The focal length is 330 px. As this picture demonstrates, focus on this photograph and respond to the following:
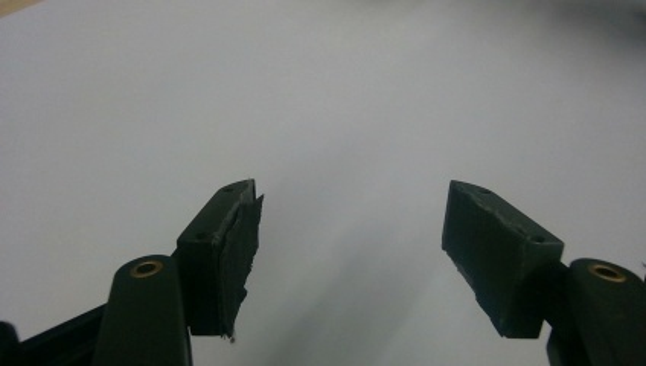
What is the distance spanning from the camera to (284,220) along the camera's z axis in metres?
0.192

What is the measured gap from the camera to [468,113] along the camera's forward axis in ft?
0.796

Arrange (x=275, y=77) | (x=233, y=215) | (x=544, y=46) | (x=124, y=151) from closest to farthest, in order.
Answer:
(x=233, y=215)
(x=124, y=151)
(x=275, y=77)
(x=544, y=46)

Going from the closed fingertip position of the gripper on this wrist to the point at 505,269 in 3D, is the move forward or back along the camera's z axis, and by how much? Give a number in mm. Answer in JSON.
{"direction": "back", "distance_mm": 39}

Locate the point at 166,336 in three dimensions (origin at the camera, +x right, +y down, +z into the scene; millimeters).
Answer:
(-24, 24, 51)

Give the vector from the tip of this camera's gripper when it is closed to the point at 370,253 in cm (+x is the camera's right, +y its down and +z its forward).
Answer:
(1.7, 3.3, 6.9)

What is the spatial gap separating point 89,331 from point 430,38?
0.312 metres

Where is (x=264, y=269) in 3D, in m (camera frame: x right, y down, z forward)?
(-0.031, 0.046, 0.176)

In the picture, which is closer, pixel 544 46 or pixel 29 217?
pixel 29 217

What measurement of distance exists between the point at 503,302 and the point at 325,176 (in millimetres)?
145

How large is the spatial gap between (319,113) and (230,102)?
6.6 centimetres

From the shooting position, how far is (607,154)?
0.223m

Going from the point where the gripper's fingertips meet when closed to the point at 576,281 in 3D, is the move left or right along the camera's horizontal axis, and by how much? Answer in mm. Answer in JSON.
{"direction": "right", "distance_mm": 37}

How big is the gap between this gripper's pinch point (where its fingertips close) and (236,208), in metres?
0.042

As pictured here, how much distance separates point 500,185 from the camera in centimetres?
20.8

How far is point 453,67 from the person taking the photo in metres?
0.271

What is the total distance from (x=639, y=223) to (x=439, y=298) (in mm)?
136

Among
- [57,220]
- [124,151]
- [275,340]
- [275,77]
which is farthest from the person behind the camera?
[275,77]

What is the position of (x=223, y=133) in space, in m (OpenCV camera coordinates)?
(-0.068, -0.034, 0.228)

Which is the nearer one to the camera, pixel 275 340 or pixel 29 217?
pixel 275 340

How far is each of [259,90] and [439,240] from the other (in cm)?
16.7

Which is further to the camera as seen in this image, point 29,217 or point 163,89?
point 163,89

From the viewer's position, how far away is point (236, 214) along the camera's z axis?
0.282ft

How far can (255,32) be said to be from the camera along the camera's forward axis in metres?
0.293

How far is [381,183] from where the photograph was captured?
0.680 ft

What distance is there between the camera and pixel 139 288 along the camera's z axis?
0.061 metres

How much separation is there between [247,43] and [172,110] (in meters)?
0.093
